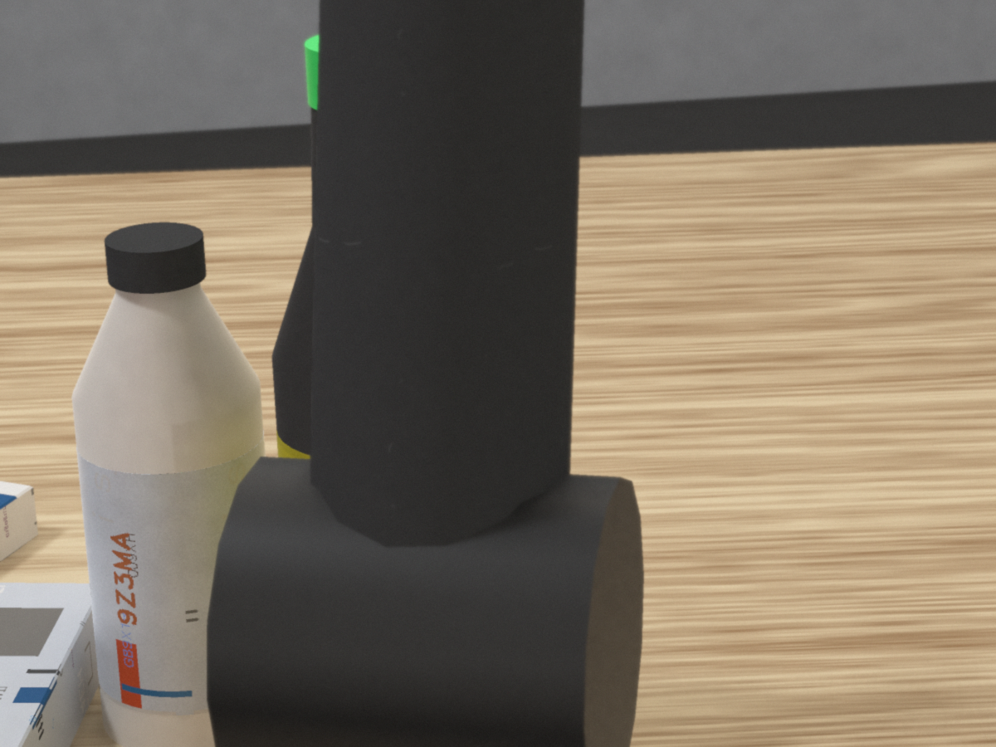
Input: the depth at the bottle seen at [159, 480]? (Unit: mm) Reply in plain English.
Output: The camera is 794 mm from the bottle seen at [159, 480].
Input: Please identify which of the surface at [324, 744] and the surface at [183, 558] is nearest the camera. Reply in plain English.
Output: The surface at [324, 744] is nearer.
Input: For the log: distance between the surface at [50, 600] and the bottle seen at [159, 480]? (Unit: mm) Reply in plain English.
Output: That's roughly 99 mm.
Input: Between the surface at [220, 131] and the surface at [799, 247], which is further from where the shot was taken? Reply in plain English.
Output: The surface at [220, 131] sits farther back.
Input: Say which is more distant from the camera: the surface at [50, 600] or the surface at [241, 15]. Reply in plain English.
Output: It would be the surface at [241, 15].
